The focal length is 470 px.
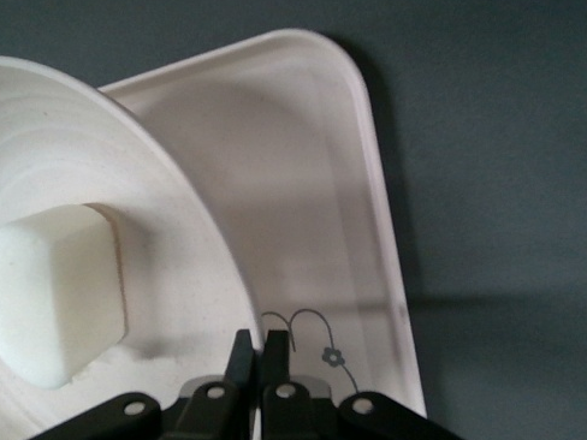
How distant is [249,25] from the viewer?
0.670 ft

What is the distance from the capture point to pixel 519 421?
7.80 inches

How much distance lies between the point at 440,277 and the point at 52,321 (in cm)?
15.4

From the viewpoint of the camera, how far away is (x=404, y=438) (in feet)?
0.33

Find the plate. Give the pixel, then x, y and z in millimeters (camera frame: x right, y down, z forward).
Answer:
(29, 140), at (-103, -31, 177)

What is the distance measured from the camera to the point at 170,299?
0.19 meters

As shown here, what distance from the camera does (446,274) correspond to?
196 millimetres

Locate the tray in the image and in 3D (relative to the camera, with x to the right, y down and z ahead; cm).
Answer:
(316,200), at (1.0, -0.9, 20.6)

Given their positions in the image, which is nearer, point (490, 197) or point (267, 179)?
point (490, 197)

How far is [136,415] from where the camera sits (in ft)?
0.36

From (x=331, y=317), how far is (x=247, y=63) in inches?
4.78

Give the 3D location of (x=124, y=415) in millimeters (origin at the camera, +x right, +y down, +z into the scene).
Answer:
(-40, 46, 110)

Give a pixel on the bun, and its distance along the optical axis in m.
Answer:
[49,292], 0.169 m

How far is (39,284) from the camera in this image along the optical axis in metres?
0.17

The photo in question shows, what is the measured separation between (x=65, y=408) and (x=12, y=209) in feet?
0.32

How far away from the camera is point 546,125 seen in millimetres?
172

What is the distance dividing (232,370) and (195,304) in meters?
0.06

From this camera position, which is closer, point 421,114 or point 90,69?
point 421,114

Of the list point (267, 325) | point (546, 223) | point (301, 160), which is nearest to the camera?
point (546, 223)

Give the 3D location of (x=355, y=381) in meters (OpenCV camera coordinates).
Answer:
(0.028, 0.074, 0.218)
